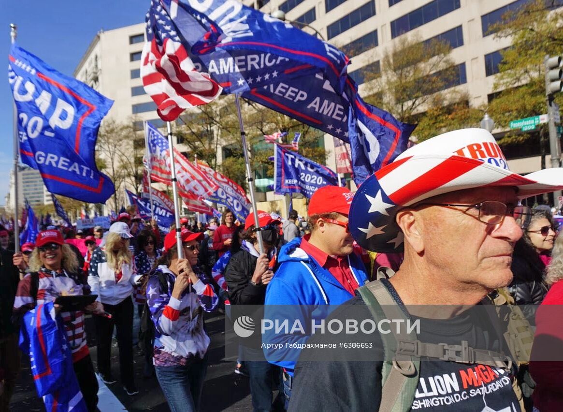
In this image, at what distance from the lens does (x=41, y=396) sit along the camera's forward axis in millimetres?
3564

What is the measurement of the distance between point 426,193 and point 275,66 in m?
2.97

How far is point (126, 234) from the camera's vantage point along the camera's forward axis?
6.01 m

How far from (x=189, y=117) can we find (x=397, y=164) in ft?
114

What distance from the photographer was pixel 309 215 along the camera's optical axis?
9.94ft

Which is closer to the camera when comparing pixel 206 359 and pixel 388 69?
pixel 206 359

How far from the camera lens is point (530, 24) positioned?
16.6 metres

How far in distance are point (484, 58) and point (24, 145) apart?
3206cm

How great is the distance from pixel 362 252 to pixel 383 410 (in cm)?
247

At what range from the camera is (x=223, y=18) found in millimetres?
3877

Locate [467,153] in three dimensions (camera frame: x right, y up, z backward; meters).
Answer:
(0.64, 0.18, -1.43)

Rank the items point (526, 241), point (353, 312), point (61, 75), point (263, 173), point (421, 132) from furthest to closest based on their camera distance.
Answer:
point (263, 173) > point (421, 132) > point (61, 75) > point (526, 241) > point (353, 312)

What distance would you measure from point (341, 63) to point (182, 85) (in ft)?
5.22

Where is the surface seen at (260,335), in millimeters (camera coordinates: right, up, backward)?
(-202, -1259, -4066)

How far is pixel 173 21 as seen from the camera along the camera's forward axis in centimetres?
413

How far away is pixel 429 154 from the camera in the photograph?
138 cm

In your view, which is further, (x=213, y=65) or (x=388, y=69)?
(x=388, y=69)

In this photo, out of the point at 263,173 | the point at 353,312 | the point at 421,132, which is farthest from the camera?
the point at 263,173

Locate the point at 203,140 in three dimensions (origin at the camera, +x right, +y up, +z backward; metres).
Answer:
(-6.33, 5.33, -33.97)

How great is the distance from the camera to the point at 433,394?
50.5 inches

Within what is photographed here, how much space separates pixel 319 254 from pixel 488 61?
32.2m

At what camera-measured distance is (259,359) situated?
3881 millimetres

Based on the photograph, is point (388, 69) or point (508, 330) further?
point (388, 69)
